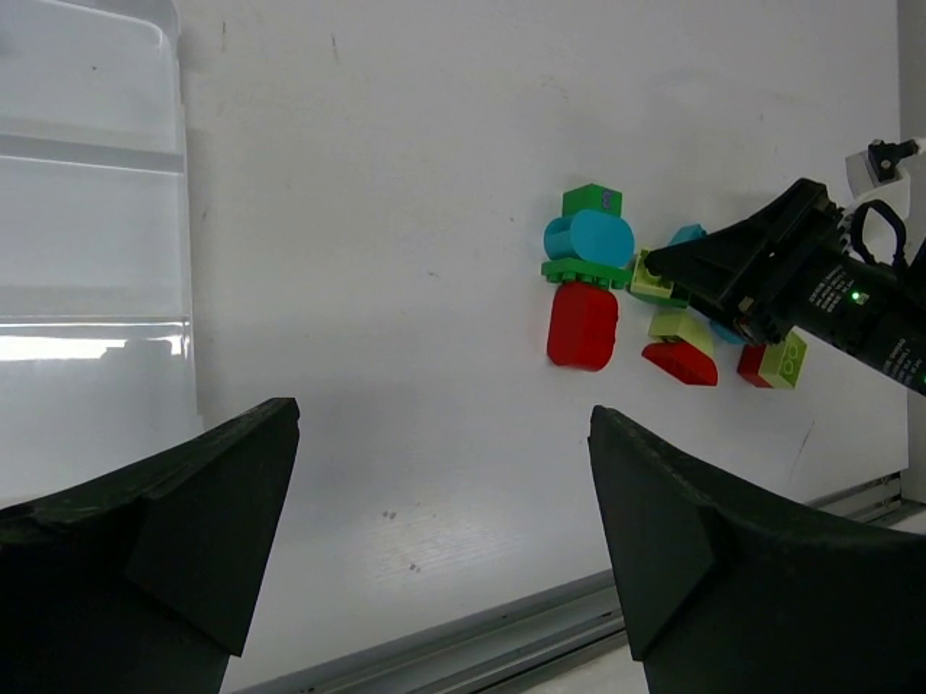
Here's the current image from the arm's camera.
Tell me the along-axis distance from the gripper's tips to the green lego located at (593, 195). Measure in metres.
roughly 0.268 m
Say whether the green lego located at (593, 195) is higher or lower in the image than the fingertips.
higher
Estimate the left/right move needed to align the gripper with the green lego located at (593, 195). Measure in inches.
3.9 in right
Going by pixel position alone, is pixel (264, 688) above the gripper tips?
no
